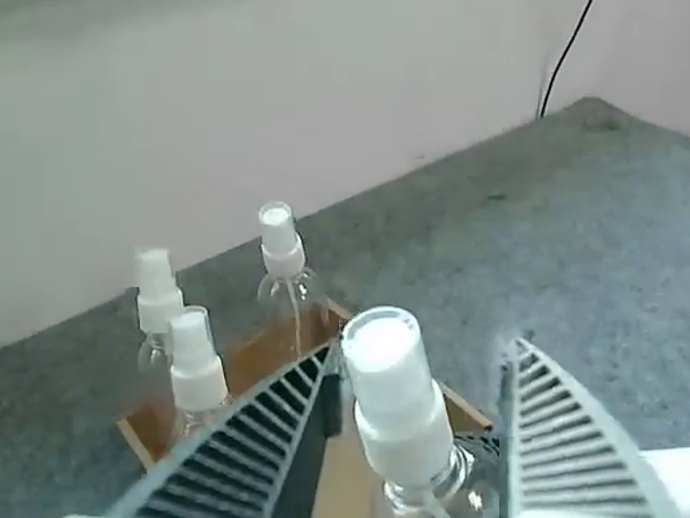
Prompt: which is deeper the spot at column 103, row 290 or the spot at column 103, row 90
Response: The more distant is the spot at column 103, row 290.

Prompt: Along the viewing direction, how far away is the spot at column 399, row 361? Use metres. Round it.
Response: Maybe 0.12 metres.

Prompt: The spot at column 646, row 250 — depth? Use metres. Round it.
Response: 0.50 metres.

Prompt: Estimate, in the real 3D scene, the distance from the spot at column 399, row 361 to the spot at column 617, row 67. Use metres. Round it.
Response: 0.77 metres or so.

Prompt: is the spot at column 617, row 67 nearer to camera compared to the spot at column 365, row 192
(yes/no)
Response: No

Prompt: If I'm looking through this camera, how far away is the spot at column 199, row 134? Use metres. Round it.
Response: About 0.49 metres from the camera.

